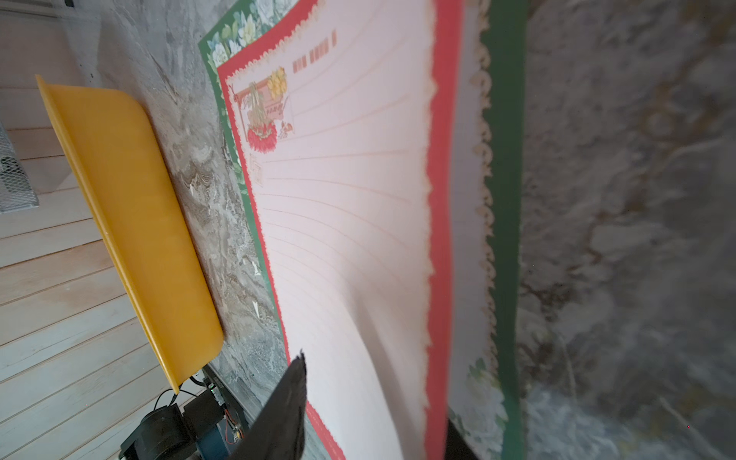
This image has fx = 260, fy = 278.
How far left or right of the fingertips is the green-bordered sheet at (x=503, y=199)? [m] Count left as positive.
-0.042
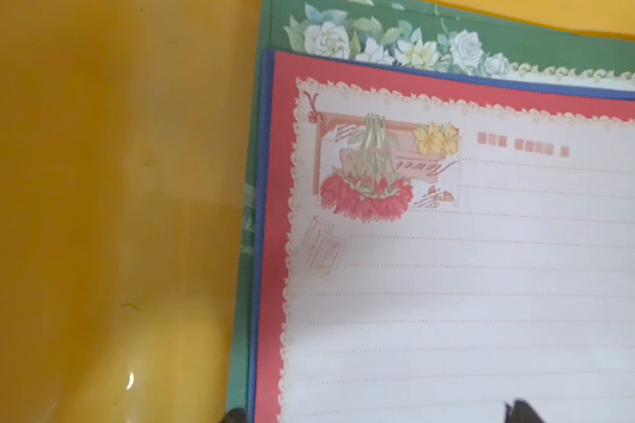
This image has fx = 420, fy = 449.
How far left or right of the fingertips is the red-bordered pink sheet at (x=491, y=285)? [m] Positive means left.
-0.040
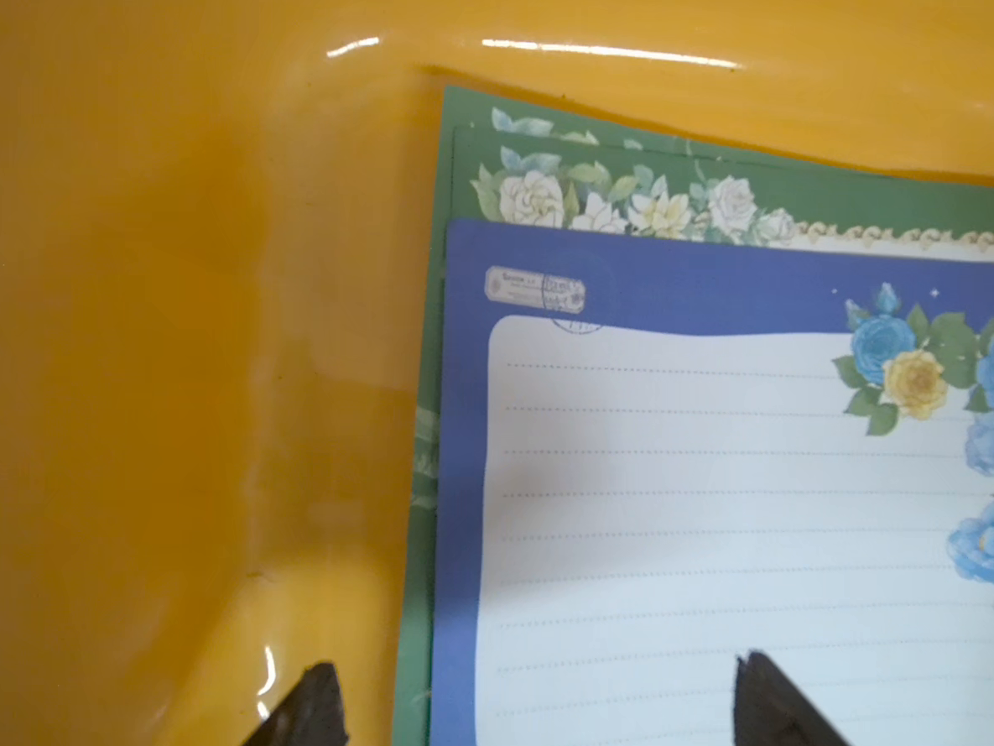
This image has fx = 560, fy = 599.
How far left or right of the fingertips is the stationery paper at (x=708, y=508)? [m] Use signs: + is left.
-0.041
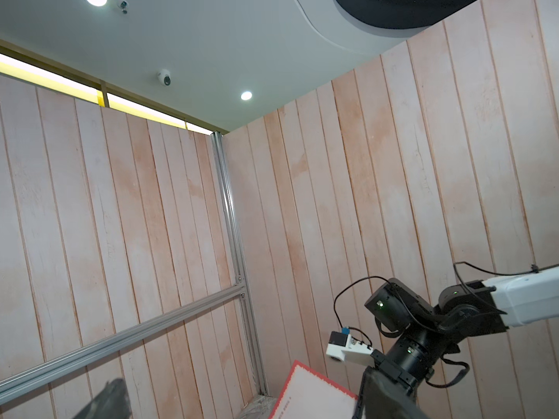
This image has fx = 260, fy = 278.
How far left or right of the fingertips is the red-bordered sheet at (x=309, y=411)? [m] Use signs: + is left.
-0.101
